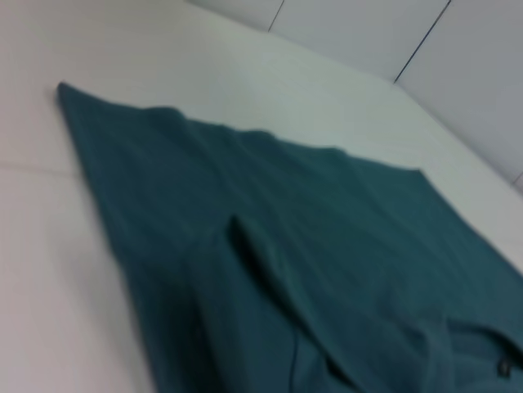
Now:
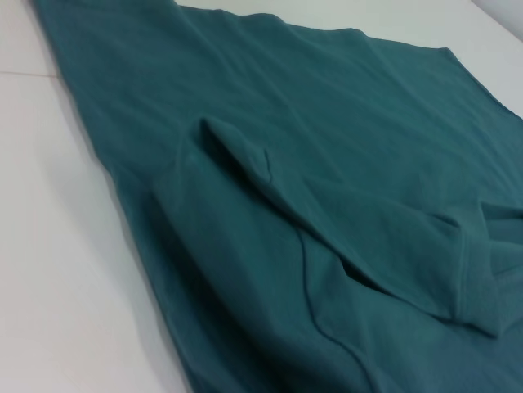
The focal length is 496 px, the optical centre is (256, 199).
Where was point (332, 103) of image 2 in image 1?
[317, 214]
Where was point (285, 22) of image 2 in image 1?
[279, 138]
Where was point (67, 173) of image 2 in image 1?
[84, 265]
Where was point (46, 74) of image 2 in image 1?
[70, 174]
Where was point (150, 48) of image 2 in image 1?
[162, 156]
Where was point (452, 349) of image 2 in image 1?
out of view
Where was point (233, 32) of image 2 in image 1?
[233, 145]
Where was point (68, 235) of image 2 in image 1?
[82, 322]
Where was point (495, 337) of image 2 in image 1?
out of view
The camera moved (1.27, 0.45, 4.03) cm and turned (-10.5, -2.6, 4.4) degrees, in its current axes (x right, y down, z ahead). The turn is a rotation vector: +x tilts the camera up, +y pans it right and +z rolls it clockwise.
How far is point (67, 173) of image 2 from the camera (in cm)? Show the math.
Same point in image 1: (84, 265)
Lens distortion: small
Without the rotation = (84, 265) rotated by (10.5, 2.6, -4.4) degrees = (112, 185)
Disparity in x = 112 - 67 = 45 px
Pixels from centre = 112 - 256 = -144 px
Depth = (focal length * move right - pixels from centre * move ahead) / disparity = (496 * 1.27 - (-144) * 4.03) / 45 = (629.92 - (-580.32)) / 45 = 1210.24 / 45 = 26.9 cm
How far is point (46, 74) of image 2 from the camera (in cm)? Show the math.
Same point in image 1: (70, 174)
Lens distortion: small
Without the rotation = (70, 174) rotated by (10.5, 2.6, -4.4) degrees = (86, 96)
Disparity in x = 86 - 46 = 40 px
Pixels from centre = 86 - 256 = -170 px
Depth = (focal length * move right - pixels from centre * move ahead) / disparity = (496 * 1.27 - (-170) * 4.03) / 40 = (629.92 - (-685.1)) / 40 = 1315.02 / 40 = 32.9 cm
